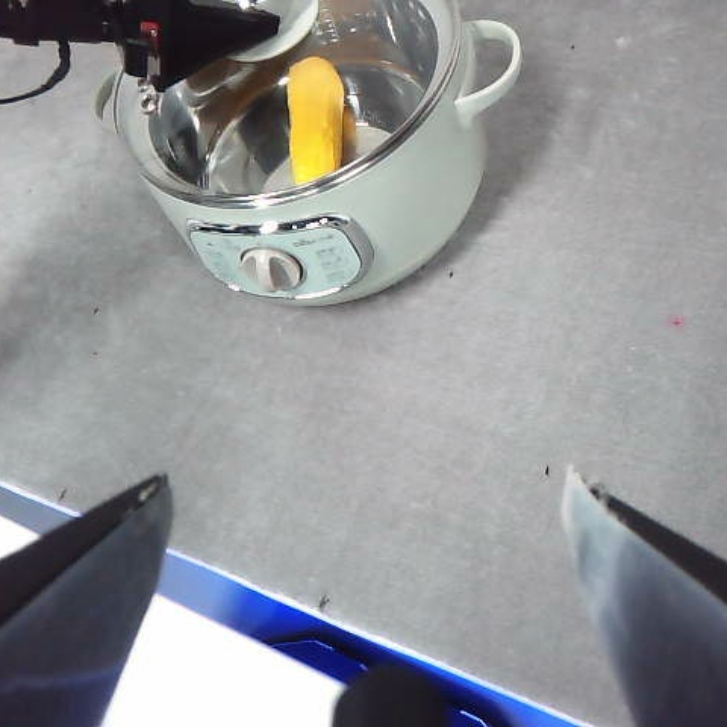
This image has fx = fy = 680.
From the camera's view, which way, left or right, would the gripper need to slide to meet the corn seen at (x=315, y=112)? Format: JSON
Answer: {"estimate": "left"}
Shifting the gripper to the camera's left: is that moving closer to the corn seen at (x=315, y=112)? Format: JSON
Answer: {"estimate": "yes"}
